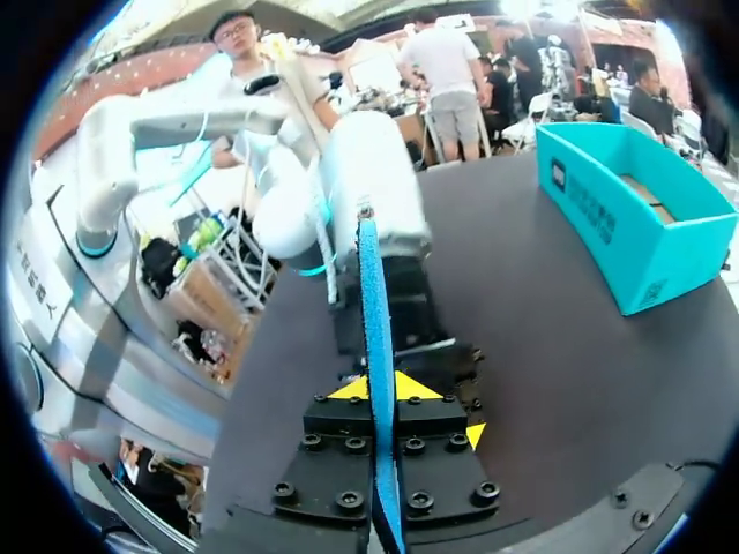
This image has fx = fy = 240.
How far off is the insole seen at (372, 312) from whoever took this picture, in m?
around 0.085 m
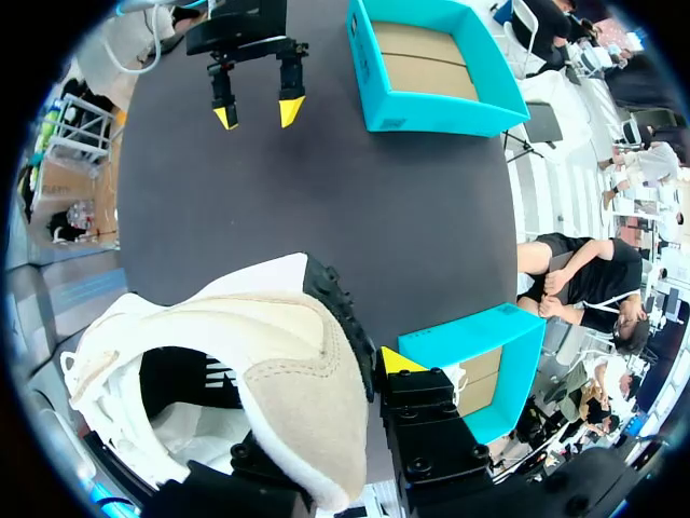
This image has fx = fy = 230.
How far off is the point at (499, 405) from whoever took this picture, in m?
around 0.496 m
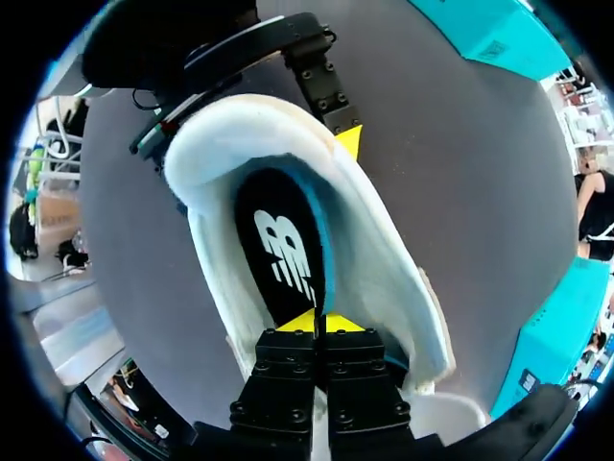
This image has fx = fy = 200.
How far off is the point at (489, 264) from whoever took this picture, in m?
around 0.164 m
